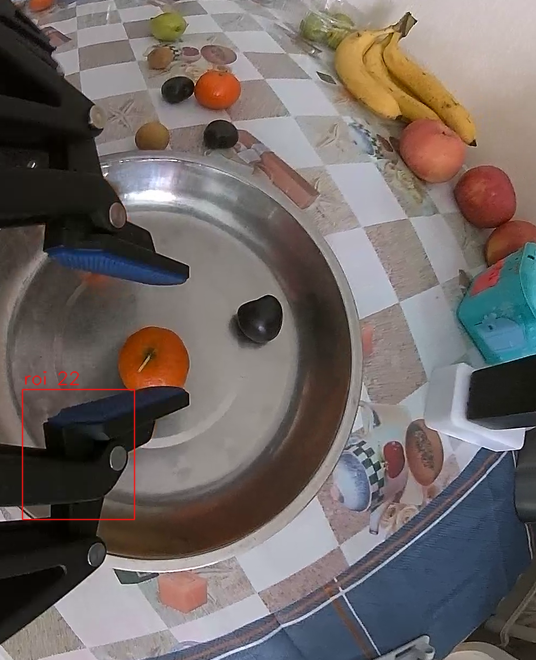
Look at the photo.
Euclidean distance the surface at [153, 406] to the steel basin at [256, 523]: 9 centimeters
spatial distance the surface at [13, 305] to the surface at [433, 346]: 30 centimeters
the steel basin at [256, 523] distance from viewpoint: 14 centimeters
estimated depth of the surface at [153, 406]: 9 centimeters
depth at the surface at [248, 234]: 21 centimeters
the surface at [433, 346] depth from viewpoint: 25 centimeters
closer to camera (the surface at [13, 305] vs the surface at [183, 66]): the surface at [13, 305]
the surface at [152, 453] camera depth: 17 centimeters
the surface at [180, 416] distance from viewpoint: 18 centimeters
